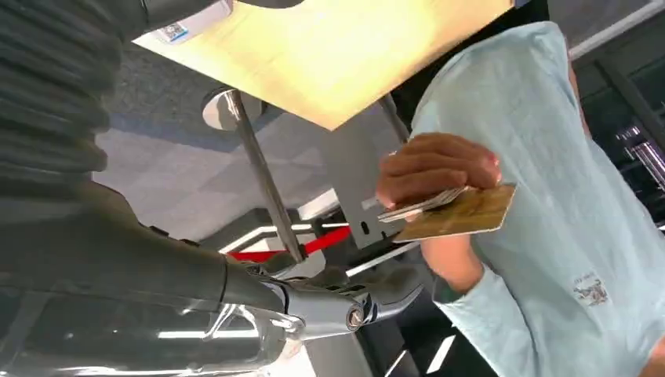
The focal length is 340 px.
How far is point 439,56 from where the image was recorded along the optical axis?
26.95 inches

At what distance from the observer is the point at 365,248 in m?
1.12

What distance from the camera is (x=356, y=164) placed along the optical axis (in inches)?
48.08
